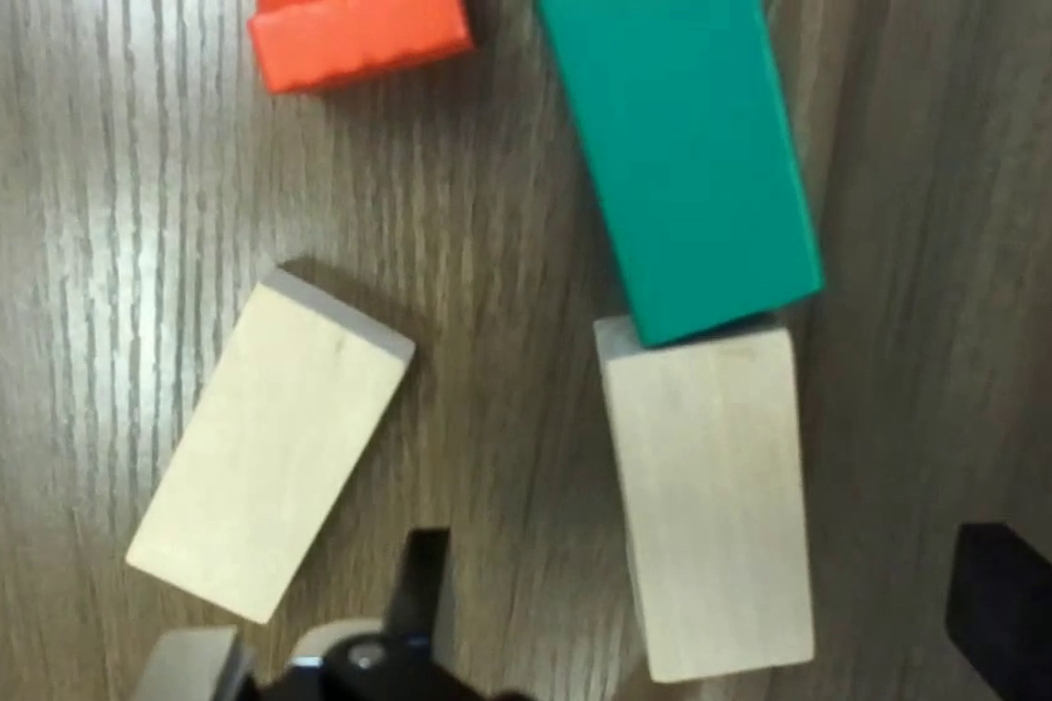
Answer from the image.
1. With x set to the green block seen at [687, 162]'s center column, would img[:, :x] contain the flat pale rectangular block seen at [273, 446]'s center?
yes
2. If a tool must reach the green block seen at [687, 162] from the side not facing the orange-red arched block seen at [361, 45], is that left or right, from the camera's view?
right
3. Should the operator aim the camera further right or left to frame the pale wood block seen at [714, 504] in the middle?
right
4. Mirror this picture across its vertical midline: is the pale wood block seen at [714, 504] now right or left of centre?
left
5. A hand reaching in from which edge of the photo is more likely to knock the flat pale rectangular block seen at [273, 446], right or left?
left
